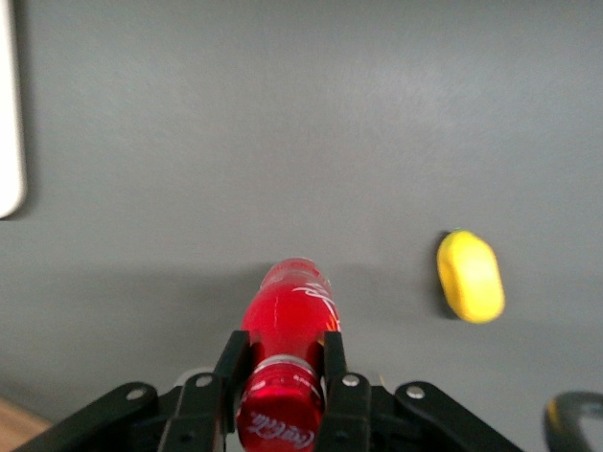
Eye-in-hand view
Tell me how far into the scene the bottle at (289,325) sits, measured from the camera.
5.8 inches

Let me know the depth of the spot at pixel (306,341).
5.5 inches

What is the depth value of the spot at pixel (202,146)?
14.5 inches

